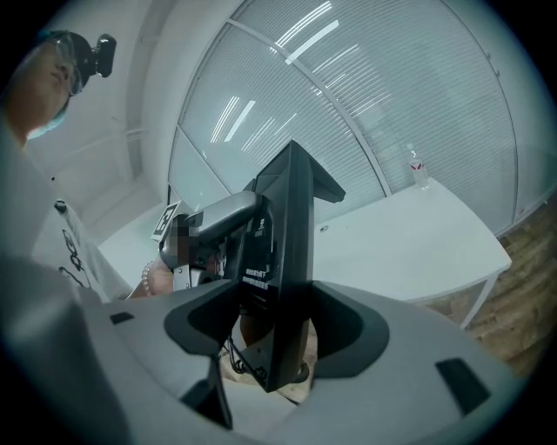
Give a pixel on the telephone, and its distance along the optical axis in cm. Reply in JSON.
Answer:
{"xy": [288, 252], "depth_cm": 9.6}

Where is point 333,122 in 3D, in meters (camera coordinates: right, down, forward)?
(0.303, -0.539, 0.594)

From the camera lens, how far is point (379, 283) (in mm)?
338

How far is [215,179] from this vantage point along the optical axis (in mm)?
1225

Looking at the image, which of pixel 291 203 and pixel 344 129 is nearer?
pixel 291 203

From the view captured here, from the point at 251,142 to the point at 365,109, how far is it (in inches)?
29.17

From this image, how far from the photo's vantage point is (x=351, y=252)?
0.534 metres

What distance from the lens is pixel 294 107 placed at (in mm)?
627

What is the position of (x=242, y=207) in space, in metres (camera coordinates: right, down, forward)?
(-0.035, -0.012, 0.124)

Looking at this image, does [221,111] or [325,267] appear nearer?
[325,267]

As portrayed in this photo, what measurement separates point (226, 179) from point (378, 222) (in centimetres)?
121.5

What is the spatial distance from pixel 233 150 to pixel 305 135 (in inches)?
23.07

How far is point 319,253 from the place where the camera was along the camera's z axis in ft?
2.220

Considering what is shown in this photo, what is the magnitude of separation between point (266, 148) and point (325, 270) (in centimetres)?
83.8

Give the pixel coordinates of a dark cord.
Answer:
(233, 358)

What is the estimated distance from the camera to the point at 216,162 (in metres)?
1.100

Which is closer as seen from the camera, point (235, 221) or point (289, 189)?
point (289, 189)

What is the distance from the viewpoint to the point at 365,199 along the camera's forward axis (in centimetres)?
74.8

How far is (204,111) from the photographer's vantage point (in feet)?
2.794
